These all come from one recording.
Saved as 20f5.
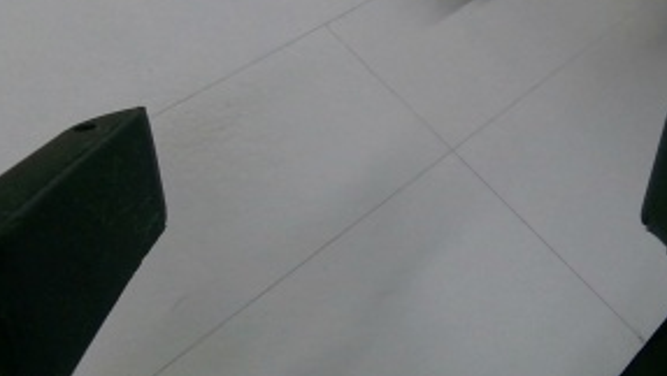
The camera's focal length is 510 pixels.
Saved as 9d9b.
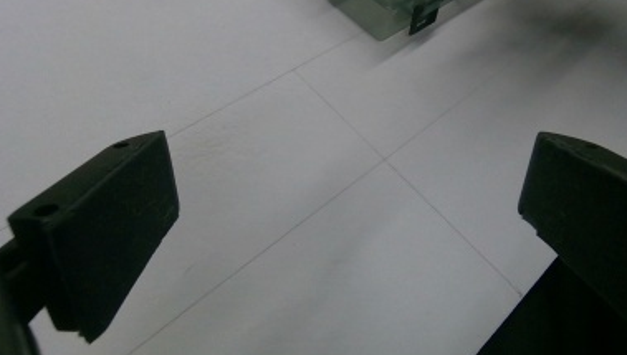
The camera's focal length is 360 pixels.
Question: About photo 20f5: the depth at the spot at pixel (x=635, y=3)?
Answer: about 0.271 metres

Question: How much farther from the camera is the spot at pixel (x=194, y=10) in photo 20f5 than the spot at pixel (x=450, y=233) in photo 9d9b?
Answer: 0.049 metres

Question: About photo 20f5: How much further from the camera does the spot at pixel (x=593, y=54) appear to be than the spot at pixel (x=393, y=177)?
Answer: about 0.037 metres

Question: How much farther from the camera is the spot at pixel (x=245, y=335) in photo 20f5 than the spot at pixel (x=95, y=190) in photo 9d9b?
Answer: 0.118 metres

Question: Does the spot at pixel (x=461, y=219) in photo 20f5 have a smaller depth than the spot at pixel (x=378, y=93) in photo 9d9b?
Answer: yes

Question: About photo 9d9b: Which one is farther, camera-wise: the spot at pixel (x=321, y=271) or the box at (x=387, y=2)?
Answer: the box at (x=387, y=2)

